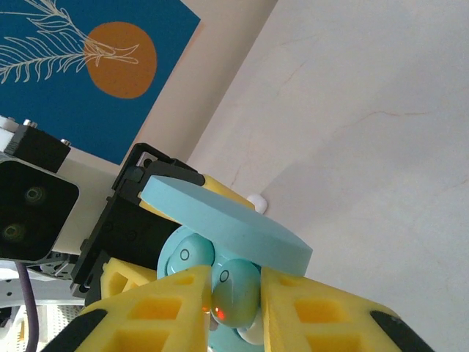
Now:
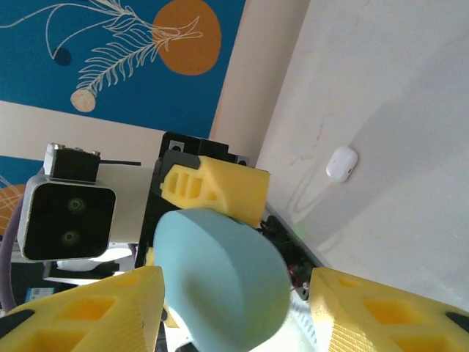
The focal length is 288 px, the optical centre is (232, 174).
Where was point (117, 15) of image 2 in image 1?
[49, 13]
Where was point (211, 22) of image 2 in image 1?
[149, 54]
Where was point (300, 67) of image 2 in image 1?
[224, 118]
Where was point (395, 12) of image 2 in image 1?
[308, 94]
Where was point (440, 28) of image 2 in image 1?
[339, 114]
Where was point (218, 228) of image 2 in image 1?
moved
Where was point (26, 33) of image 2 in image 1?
out of view
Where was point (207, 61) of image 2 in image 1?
[136, 88]
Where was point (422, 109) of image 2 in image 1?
[323, 172]
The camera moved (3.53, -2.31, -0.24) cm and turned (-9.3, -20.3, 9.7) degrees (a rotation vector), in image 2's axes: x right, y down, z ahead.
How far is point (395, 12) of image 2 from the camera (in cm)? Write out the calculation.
Same point in image 1: (308, 94)
Lens distortion: small
With the camera's turn undone = (308, 94) rotated by (9.3, 20.3, -9.7) degrees = (420, -5)
Shift in x = 420 - 395 = 25 px
Pixels from centre = 420 - 232 = 188 px
Depth = (focal length * move right - pixels from centre * move ahead) / shift = (288 * 3.53 - 188 * (-0.24)) / 25 = (1016.64 - (-45.12)) / 25 = 1061.76 / 25 = 42.5 cm
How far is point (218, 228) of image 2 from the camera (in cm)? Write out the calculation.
Same point in image 1: it moved, so can't triangulate
Depth by eye: about 9.7 cm
